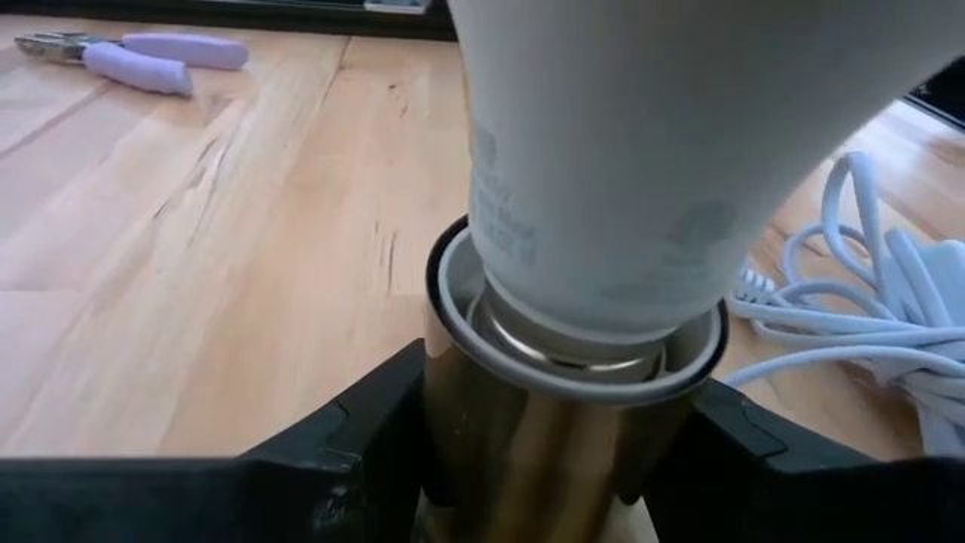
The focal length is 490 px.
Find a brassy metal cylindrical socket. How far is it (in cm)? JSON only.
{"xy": [558, 414], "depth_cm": 6.2}
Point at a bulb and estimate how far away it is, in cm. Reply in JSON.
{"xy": [665, 107], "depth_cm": 4.0}
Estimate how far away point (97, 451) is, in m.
0.126
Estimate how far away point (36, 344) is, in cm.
14.9
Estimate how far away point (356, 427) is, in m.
0.065
